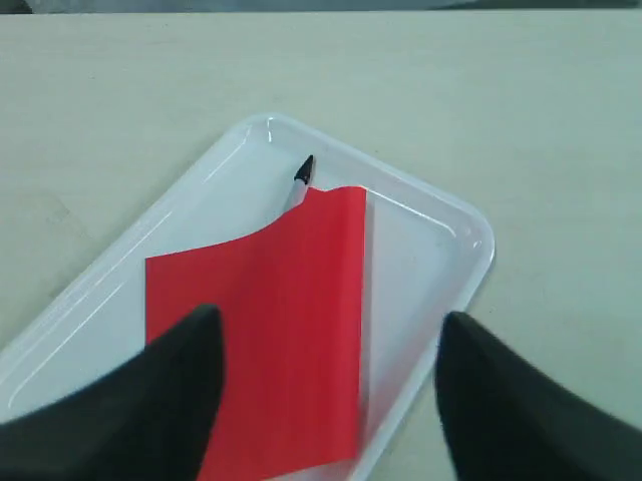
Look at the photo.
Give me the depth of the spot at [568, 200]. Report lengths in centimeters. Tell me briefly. In camera coordinates, the spot at [568, 200] has a depth of 32.4 cm.
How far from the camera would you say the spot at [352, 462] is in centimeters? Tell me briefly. The distance from the camera to the spot at [352, 462] is 25.1 cm.
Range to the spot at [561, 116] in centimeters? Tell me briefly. The spot at [561, 116] sits 35.9 cm from the camera.
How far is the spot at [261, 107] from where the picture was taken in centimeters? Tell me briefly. From the lens, the spot at [261, 107] is about 38.4 cm away.
